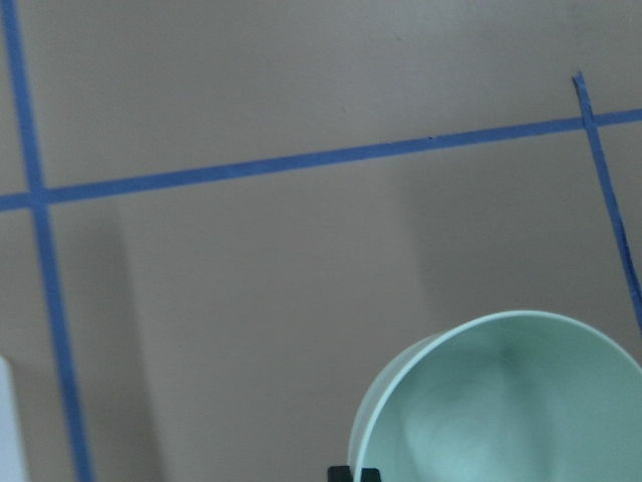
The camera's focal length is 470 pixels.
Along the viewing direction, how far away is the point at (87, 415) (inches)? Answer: 10.9 in
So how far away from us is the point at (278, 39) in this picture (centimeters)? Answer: 32.7 cm
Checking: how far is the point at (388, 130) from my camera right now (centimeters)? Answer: 33.3 cm
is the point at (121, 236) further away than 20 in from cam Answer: no
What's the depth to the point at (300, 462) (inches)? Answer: 11.6 in
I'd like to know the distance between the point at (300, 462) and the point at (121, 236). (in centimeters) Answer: 18.1 cm
